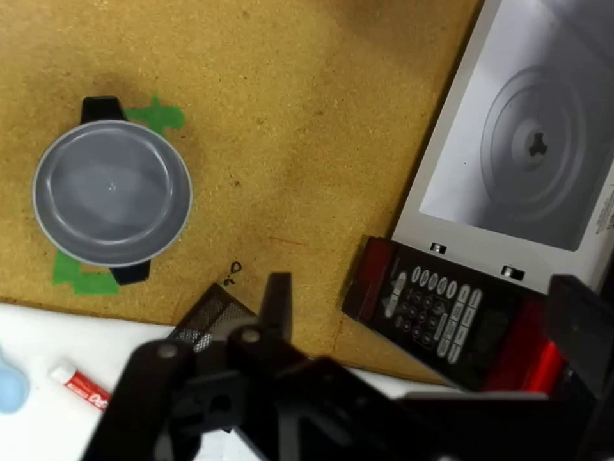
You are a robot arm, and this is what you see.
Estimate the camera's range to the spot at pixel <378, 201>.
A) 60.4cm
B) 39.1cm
A)
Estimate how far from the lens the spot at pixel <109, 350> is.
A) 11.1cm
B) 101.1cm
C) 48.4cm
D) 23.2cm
C)
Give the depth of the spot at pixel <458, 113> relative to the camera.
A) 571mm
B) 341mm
A)
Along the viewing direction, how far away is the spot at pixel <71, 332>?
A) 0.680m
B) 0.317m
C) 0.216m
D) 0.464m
D)
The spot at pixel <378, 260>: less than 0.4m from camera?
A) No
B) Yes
A)
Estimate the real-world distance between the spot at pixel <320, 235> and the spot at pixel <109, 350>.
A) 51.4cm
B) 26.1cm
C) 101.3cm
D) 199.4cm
B)
